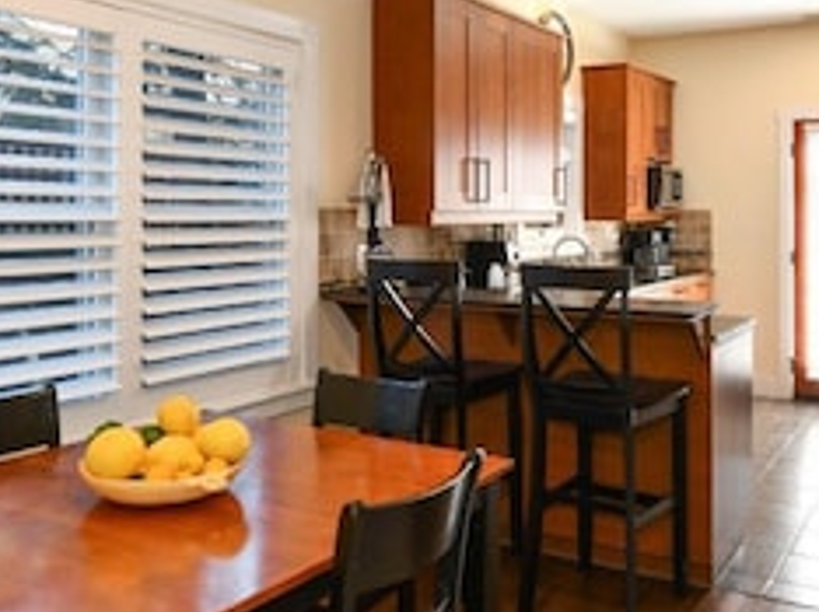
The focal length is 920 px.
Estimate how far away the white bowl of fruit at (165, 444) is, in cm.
186.2
